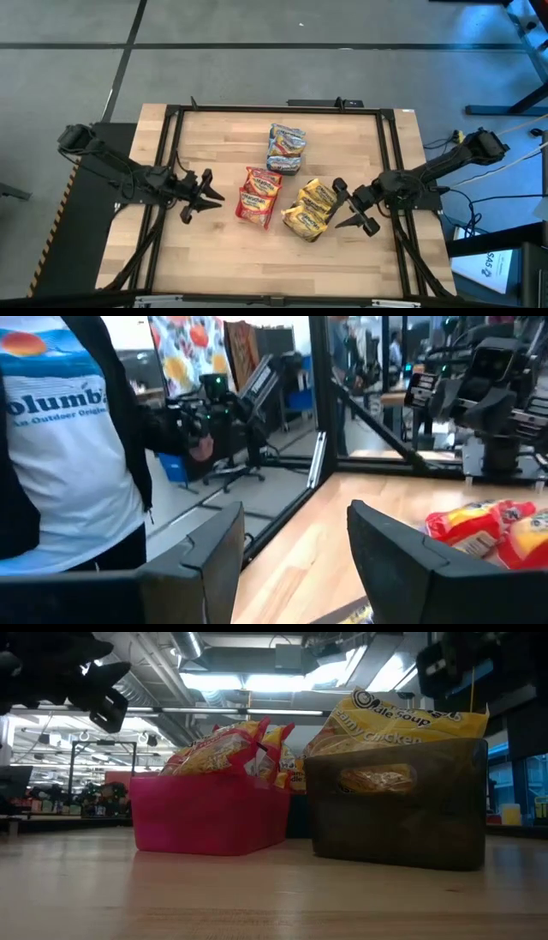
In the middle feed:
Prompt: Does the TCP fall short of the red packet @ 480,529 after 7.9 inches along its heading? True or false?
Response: False

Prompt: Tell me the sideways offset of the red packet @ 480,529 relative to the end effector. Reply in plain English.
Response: Relative to the jaws, the side-to-side position of the red packet @ 480,529 is 0.17 metres to the right.

